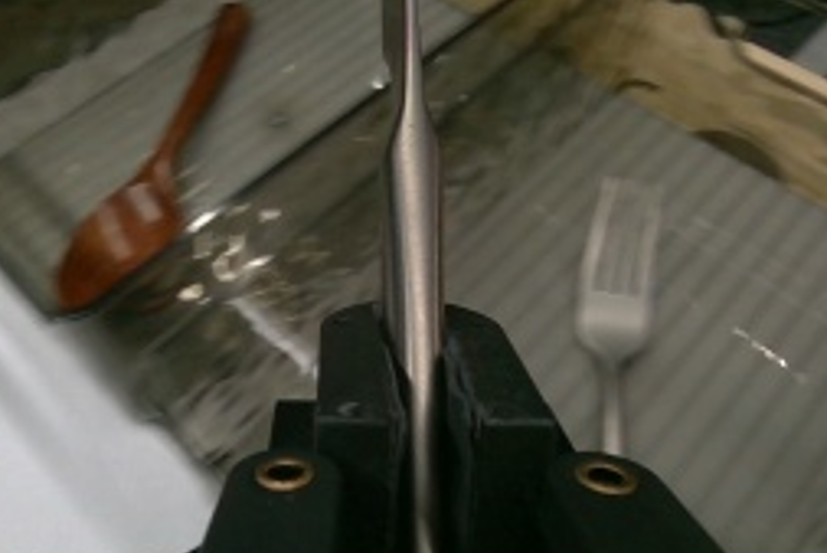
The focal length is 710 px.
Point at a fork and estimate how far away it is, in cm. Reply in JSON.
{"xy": [616, 286], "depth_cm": 25.6}
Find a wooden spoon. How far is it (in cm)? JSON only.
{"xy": [142, 201], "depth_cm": 26.7}
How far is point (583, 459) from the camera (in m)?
0.073
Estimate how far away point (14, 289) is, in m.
0.270
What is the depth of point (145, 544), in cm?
22.1
